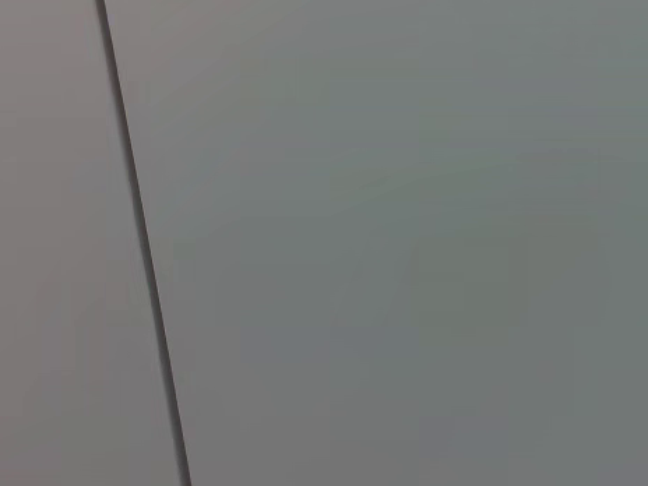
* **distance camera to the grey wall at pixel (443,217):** 0.322 m.
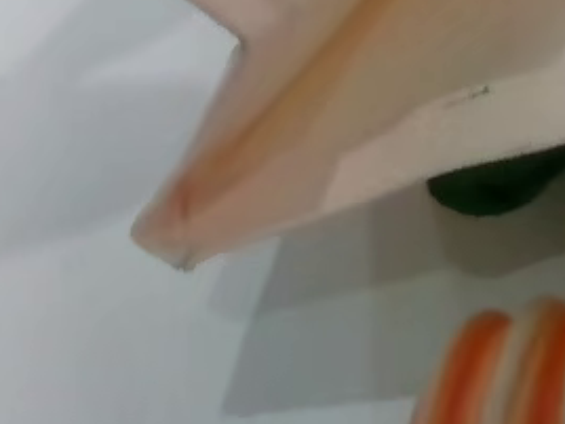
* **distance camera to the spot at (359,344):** 0.340 m.
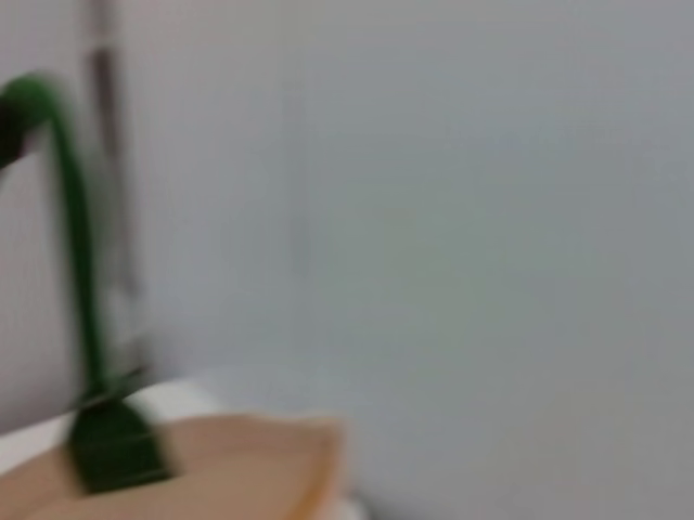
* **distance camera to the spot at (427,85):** 0.425 m.
